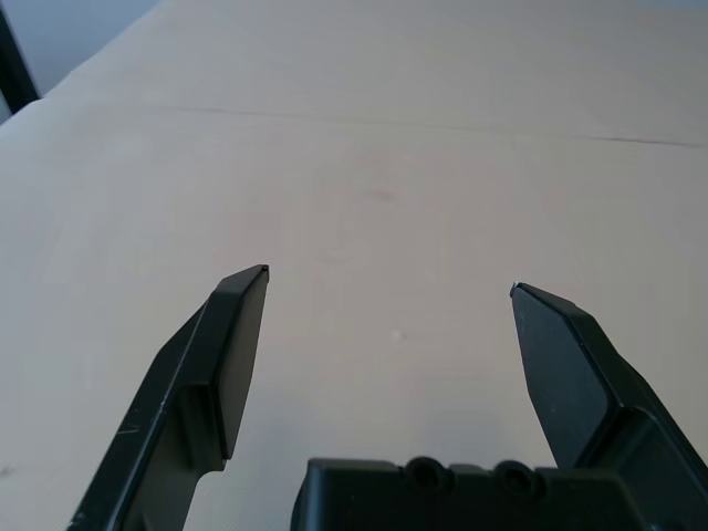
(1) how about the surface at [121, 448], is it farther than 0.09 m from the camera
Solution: No.
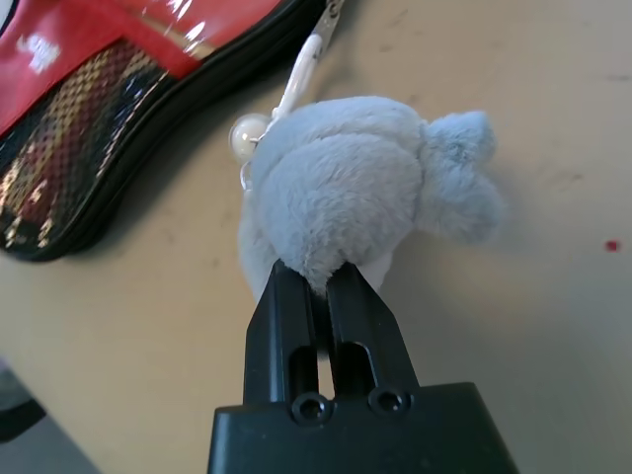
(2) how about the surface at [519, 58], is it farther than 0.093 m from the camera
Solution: Yes.
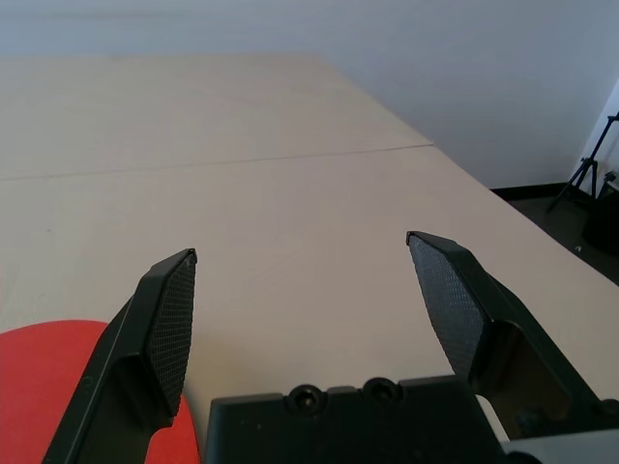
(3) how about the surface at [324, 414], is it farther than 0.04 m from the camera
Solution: Yes.
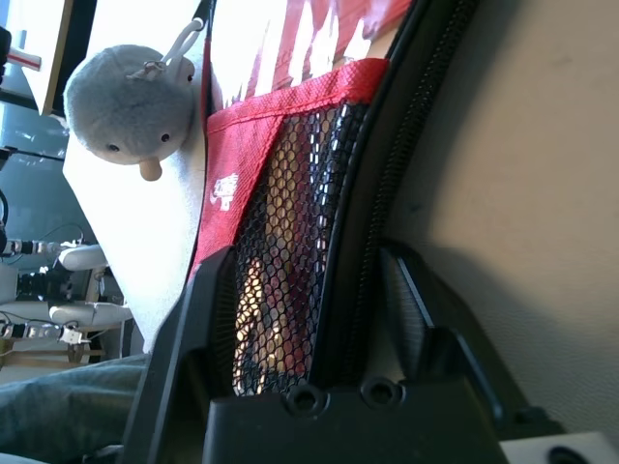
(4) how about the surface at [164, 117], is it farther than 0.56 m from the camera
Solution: No.
